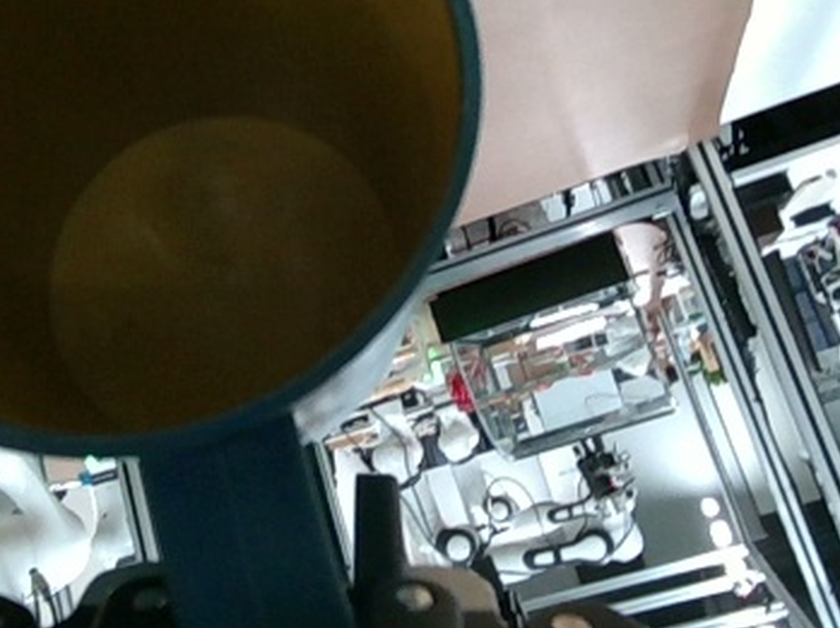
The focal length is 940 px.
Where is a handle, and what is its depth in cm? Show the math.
Location: (239, 511)
Opposite edges: (168, 576), (330, 532)
Span in the image = √((330 - 168)² + (576 - 532)²) = 168 px
Actual span ≈ 1.9 cm
Distance = focal length · actual span / span in the image = 940 · 1.9 / 168 = 10.6 cm
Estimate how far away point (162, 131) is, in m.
0.180
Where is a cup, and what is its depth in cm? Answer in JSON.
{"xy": [121, 78], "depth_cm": 16.3}
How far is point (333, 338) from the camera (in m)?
0.171
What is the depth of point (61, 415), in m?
0.130
